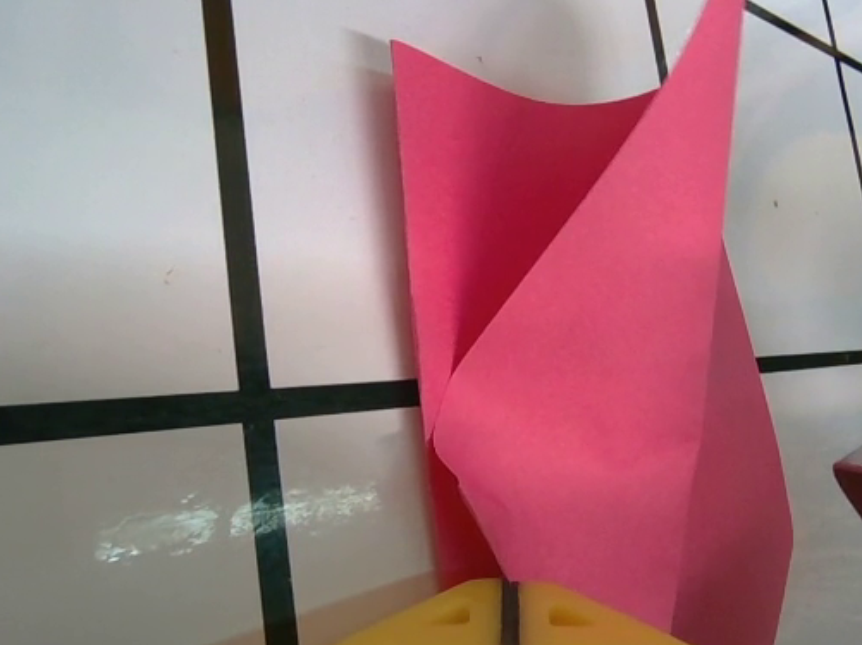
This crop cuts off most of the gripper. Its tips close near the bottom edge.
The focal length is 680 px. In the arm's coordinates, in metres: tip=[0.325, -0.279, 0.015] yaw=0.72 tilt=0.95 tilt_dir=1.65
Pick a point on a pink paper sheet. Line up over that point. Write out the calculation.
Pink paper sheet: at (601, 441)
Going straight down, the gripper lands at: (477, 612)
Offset right in the picture ≈ 0.017 m
Offset up in the picture ≈ 0.026 m
Picture right, in the arm's axes = (cos(yaw), sin(yaw)) = (cos(0.72), sin(0.72)) = (0.752, 0.659)
Picture up, in the arm's axes = (-sin(yaw), cos(yaw)) = (-0.659, 0.752)
Move = offset right × picture right + offset up × picture up = 0.017 × (0.752, 0.659) + 0.026 × (-0.659, 0.752) = (-0.004, 0.031) m
Goal = tip + move = (0.325, -0.279) + (-0.004, 0.031) = (0.321, -0.248) m
Length of the move = √((-0.004)² + 0.031²) = 0.031 m
Lined up to begin with (within 0.02 m)? 0.031 ≥ 0.02, so no
